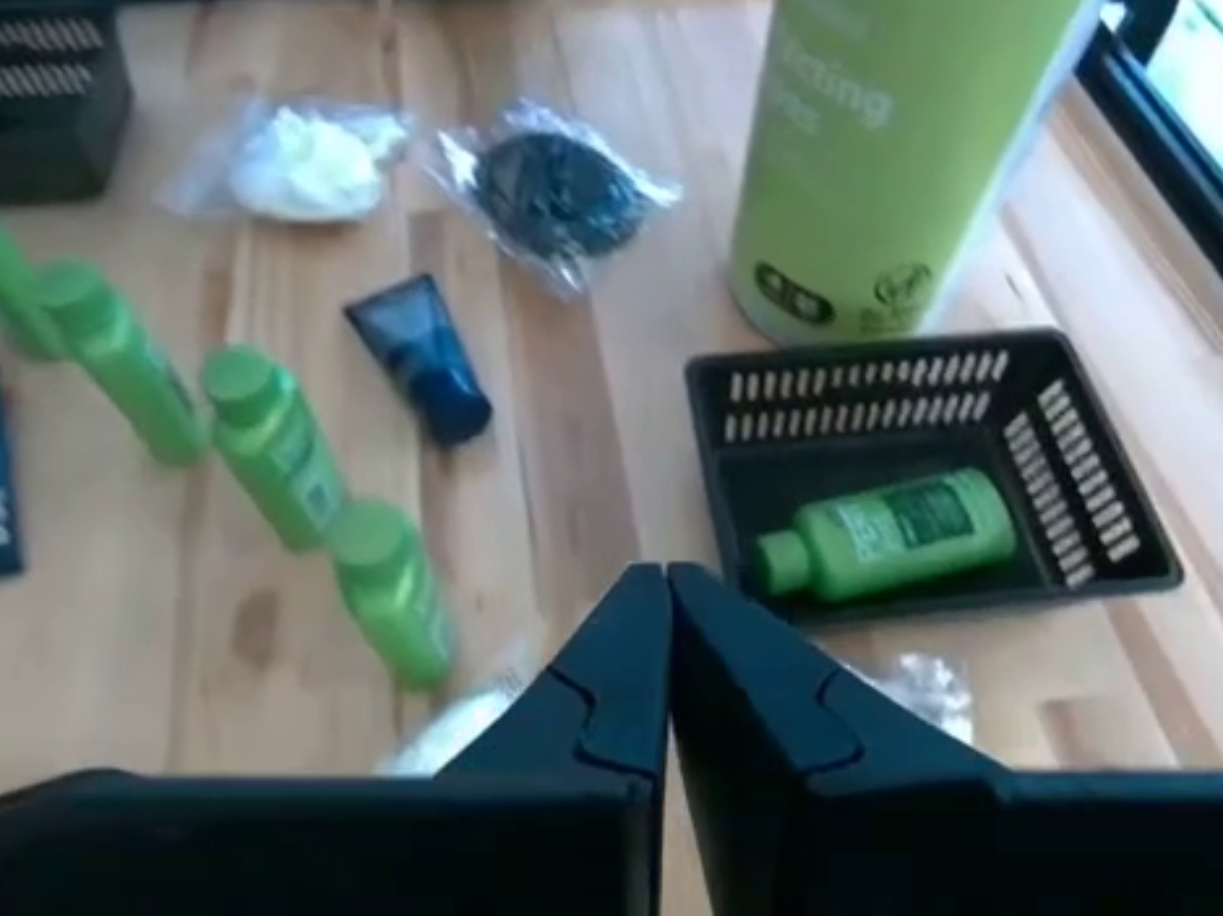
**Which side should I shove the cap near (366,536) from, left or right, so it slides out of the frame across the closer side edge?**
right

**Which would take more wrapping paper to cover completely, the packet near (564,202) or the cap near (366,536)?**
the packet

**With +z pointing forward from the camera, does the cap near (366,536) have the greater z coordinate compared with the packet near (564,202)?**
no

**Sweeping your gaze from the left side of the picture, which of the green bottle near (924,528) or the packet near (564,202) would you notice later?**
the green bottle

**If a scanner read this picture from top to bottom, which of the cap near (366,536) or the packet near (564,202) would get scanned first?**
the packet

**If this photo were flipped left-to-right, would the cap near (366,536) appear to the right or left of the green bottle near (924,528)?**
right

